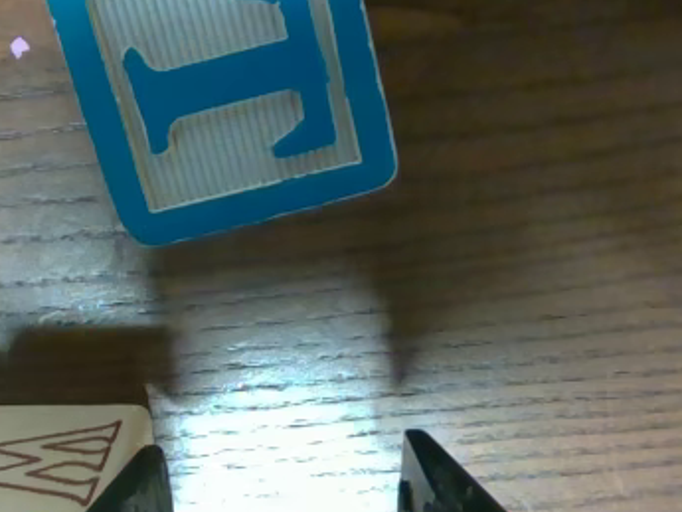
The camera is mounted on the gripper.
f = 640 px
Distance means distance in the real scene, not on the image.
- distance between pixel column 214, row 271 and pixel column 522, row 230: 4.8cm
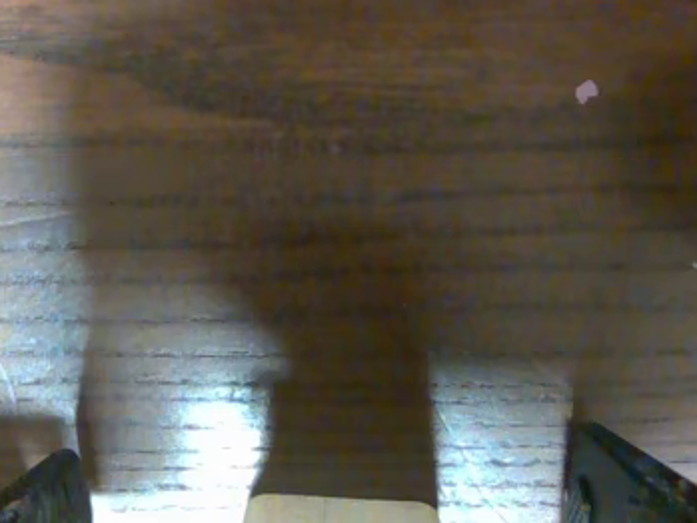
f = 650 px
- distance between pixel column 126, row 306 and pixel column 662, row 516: 7.1cm
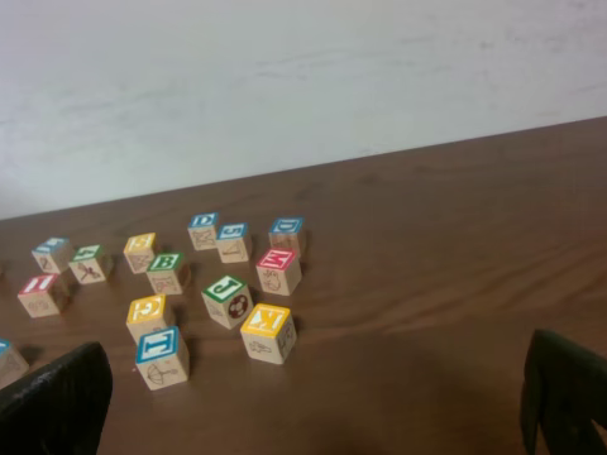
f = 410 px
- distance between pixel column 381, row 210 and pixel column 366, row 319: 17.7cm
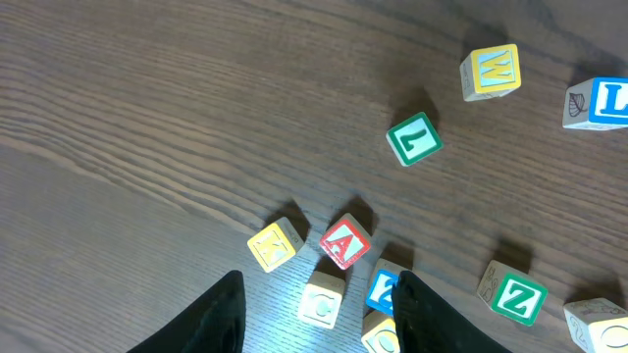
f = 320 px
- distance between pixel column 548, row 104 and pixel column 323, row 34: 18.4cm
